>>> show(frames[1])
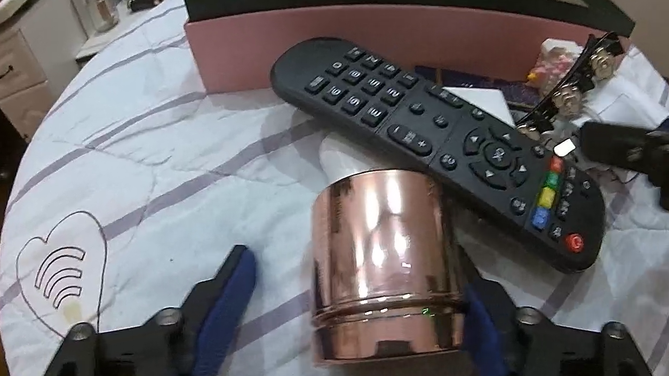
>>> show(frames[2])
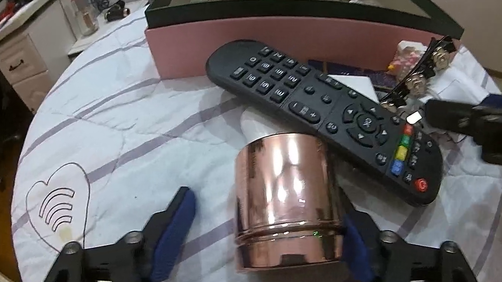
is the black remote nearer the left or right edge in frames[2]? right
